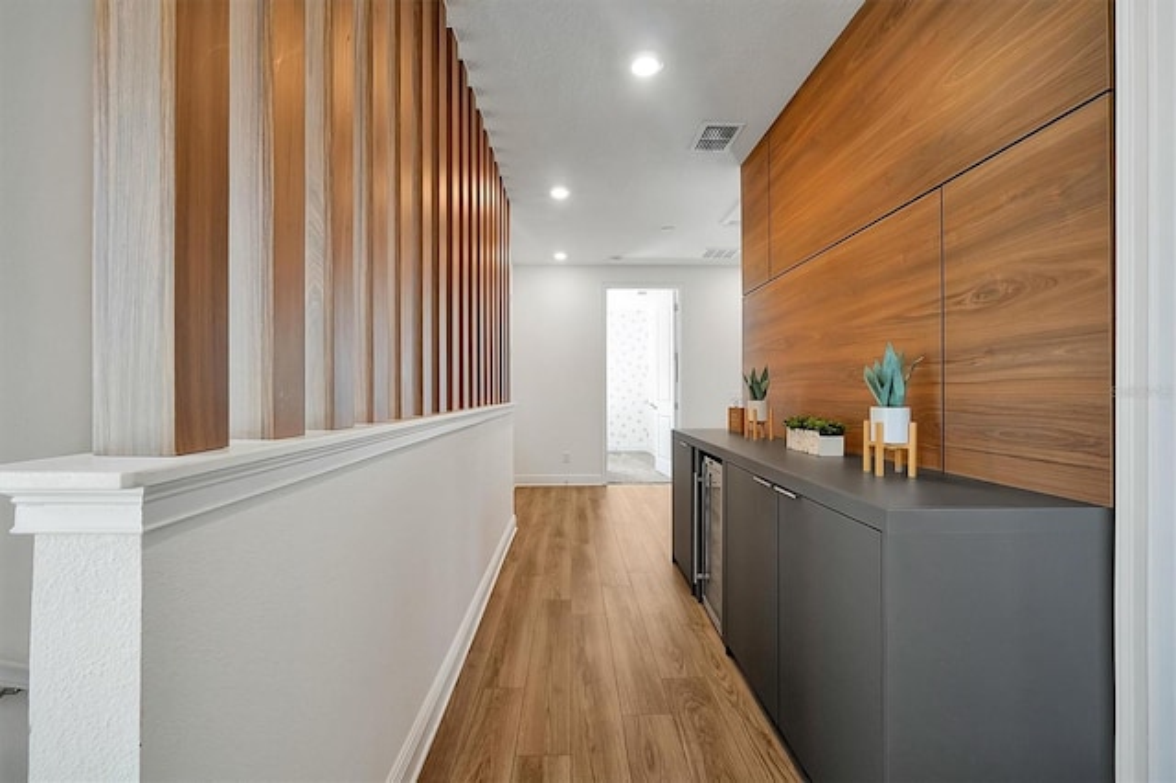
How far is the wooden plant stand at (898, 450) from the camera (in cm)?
161.6
